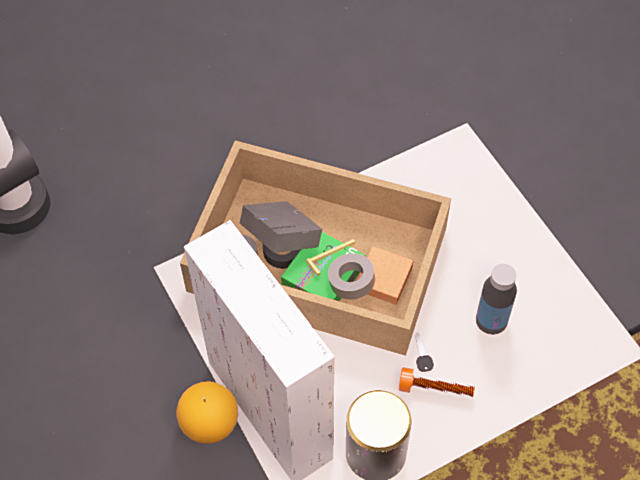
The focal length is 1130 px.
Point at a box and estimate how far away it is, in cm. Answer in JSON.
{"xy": [280, 226], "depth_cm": 143.6}
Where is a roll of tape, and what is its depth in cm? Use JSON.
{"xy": [350, 265], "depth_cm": 144.7}
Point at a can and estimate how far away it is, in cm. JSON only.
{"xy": [377, 435], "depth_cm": 126.0}
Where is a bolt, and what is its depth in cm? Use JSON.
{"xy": [431, 384], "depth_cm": 139.0}
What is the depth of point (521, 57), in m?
1.686
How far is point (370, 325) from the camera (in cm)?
139.1
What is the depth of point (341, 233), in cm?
152.2
